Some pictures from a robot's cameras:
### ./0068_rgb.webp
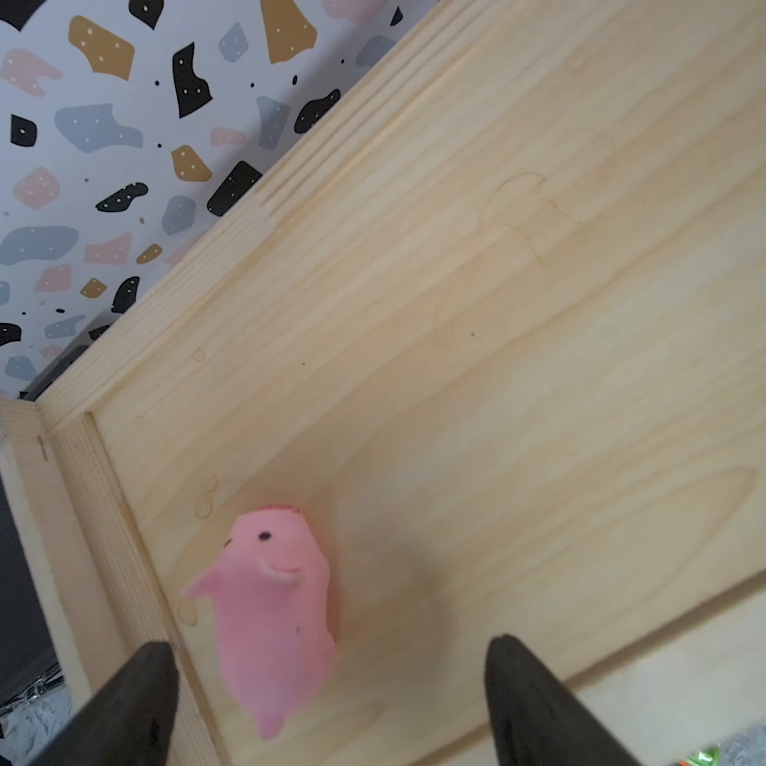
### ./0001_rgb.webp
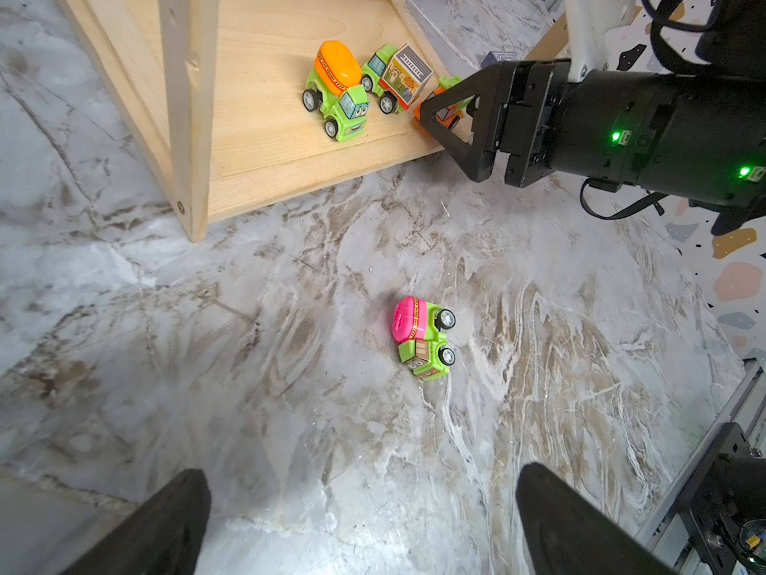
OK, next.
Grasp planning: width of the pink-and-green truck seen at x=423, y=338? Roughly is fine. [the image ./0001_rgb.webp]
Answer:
approx. 0.03 m
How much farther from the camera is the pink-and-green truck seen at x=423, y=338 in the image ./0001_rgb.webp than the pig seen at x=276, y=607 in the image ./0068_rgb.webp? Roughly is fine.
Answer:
0.10 m
